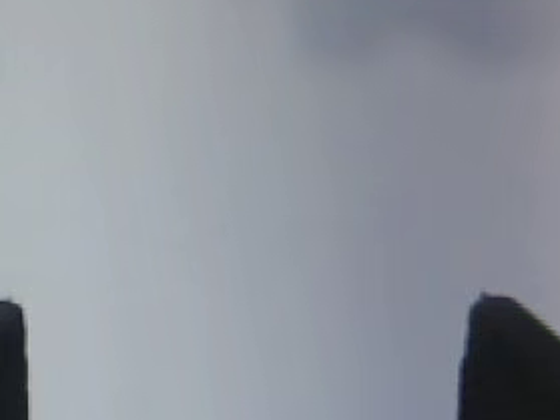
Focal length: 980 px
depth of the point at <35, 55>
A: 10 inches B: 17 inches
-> A: 10 inches
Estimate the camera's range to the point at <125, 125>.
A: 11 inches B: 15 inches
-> A: 11 inches
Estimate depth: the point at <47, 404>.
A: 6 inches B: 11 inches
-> B: 11 inches
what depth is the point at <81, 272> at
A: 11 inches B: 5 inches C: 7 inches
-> A: 11 inches
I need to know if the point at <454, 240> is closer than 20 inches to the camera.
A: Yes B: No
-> A: Yes
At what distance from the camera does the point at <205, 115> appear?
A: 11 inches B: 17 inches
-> A: 11 inches
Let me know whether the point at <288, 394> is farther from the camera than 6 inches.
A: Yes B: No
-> A: Yes
